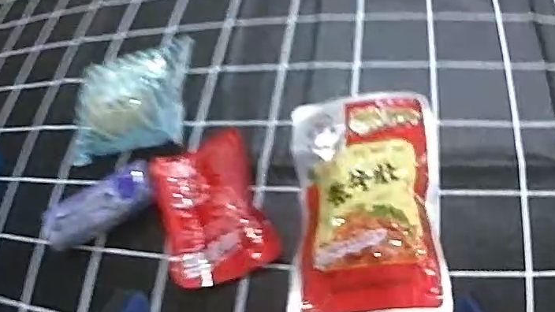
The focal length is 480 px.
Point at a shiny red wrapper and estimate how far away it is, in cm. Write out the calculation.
Position in the image: (218, 235)
Edge pixels: (164, 228), (252, 196)
Size in the image = √((252 - 164)² + (228 - 196)²) = 94 px
Real size ≈ 5.4 cm
Depth = focal length × real size / size in the image = 480 × 5.4 / 94 = 27.6 cm
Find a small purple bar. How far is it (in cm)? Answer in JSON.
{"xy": [95, 209], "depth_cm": 27.6}
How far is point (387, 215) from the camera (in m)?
0.242
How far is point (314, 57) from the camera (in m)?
0.328
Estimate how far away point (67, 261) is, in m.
0.286
